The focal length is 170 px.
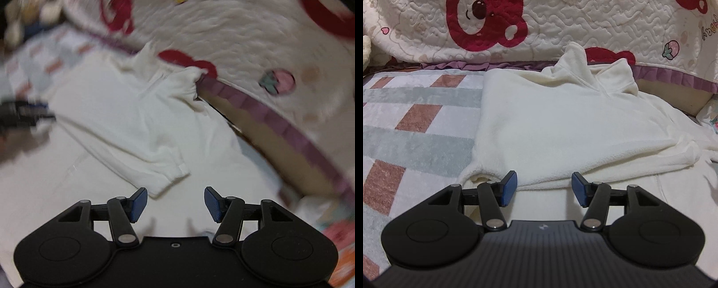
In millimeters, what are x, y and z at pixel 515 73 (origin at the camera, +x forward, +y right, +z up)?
(321, -55, 132)

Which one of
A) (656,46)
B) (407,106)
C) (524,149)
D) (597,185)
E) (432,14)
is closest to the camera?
(597,185)

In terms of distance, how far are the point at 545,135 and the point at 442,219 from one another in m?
0.169

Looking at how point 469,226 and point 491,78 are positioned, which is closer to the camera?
point 469,226

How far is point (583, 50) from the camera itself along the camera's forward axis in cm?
31.7

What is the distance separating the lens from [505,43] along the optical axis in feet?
1.159

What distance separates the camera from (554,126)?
0.227 meters

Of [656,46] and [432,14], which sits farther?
[656,46]

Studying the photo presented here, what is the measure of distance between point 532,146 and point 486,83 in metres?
0.156

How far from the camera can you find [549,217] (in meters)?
0.147

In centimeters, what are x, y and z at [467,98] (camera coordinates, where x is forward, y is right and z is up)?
(27.5, -13.7, 7.1)

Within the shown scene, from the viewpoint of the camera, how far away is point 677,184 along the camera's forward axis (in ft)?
0.622

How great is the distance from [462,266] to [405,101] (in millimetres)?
335

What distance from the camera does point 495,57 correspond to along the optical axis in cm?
37.5

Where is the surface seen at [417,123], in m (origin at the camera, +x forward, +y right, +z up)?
(0.208, -0.198, 0.021)

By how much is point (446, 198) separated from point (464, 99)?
0.231m

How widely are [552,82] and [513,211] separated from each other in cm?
26.6

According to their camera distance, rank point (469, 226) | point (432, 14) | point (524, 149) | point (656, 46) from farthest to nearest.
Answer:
point (656, 46), point (432, 14), point (524, 149), point (469, 226)

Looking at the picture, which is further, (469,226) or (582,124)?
(582,124)

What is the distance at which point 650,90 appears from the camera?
0.435 meters

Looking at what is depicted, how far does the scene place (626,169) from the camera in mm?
185

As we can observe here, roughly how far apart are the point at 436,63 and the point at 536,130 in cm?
37.0

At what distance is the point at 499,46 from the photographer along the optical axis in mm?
359
